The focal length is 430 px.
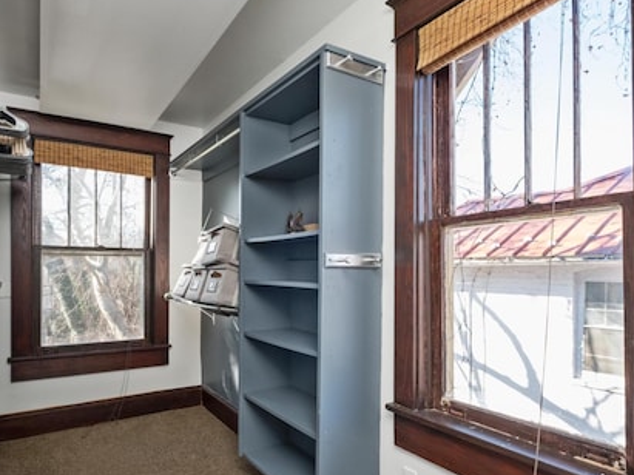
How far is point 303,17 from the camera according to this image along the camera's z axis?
2.35 m

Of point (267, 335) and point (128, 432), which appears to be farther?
point (128, 432)

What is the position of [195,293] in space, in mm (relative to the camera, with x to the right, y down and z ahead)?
(-787, 373, 2737)

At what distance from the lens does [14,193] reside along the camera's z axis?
10.4 feet

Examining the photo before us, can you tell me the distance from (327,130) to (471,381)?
116 cm

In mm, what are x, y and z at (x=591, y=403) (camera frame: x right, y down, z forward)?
(829, 504, 1241)

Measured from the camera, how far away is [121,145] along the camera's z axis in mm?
3562

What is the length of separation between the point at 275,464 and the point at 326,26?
236 cm

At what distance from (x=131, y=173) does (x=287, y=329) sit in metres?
2.02

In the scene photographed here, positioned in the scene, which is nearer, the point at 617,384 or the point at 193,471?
the point at 617,384

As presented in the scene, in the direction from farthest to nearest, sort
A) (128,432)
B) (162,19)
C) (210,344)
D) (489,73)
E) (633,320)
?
1. (210,344)
2. (128,432)
3. (162,19)
4. (489,73)
5. (633,320)

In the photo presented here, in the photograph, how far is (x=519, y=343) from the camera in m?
1.46

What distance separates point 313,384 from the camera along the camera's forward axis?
2360 millimetres

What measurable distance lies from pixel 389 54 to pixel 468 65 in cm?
38

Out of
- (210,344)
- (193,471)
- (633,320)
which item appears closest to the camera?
(633,320)

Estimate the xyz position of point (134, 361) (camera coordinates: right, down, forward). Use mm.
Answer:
(-1513, 1043, 3481)

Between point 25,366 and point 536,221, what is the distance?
11.4 feet

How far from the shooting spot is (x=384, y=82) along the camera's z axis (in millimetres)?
1958

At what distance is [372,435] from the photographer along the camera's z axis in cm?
182

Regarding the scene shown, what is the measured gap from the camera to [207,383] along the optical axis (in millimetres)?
3637

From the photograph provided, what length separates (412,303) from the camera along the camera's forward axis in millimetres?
1719

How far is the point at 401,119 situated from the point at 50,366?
3.10 m

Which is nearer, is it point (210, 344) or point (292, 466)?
point (292, 466)
